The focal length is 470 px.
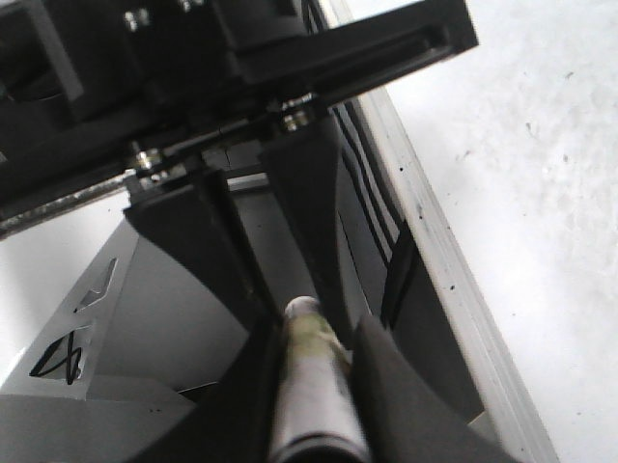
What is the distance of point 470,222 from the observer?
0.782 ft

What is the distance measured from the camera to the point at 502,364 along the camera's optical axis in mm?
208

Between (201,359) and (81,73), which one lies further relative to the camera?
(201,359)

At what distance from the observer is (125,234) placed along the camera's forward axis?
0.411m

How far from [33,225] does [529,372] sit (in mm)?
193

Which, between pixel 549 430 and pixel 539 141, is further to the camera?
pixel 539 141

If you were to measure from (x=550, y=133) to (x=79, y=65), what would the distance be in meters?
0.194

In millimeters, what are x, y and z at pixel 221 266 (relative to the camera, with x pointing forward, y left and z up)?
(131, 25, -13)

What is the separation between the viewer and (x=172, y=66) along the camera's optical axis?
0.106 metres

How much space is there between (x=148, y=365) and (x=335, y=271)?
103.1 cm

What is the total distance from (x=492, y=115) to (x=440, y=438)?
0.210 metres

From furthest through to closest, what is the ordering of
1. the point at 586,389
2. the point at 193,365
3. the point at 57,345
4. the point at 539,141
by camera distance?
the point at 193,365
the point at 57,345
the point at 539,141
the point at 586,389

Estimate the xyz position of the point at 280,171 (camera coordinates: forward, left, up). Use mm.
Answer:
(126, 9, 13)

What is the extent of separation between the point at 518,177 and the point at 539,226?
0.026 m

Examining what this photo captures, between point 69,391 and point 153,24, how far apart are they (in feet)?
1.514

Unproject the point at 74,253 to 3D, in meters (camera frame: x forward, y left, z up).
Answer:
(0.399, 0.199, -0.027)

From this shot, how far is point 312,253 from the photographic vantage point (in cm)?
13.4

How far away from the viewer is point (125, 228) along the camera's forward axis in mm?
407

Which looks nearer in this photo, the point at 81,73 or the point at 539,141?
the point at 81,73

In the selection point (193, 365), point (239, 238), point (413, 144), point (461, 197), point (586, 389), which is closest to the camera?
point (239, 238)

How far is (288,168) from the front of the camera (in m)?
0.126

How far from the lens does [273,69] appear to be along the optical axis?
116 millimetres

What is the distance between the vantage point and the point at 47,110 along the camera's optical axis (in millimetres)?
130
